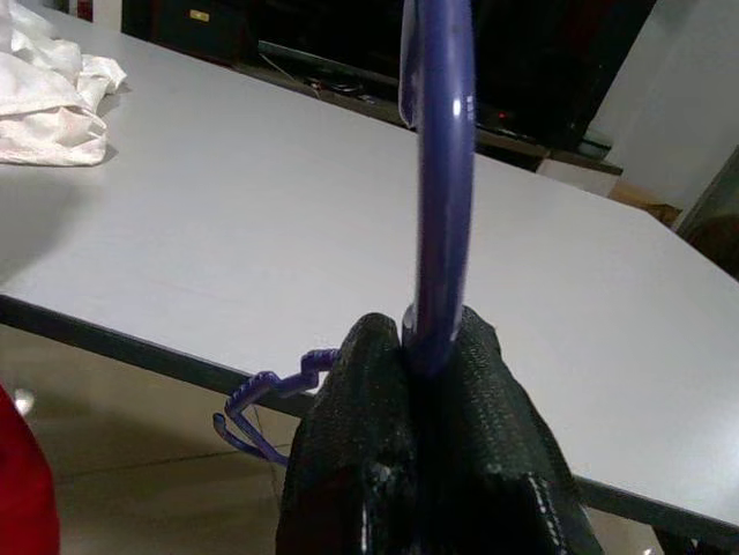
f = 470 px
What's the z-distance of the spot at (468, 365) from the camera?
It's 6.6 cm away.
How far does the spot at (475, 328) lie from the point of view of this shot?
The camera is 7.4 cm from the spot at (475, 328).
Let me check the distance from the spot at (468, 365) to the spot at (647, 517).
Best guess: 20.9 cm.
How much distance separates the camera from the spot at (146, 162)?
I'd say 34.8 cm.
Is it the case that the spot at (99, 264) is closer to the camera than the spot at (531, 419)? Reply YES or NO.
NO
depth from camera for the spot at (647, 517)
Looks like 21.1 cm.
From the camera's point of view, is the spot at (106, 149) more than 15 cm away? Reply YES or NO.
YES
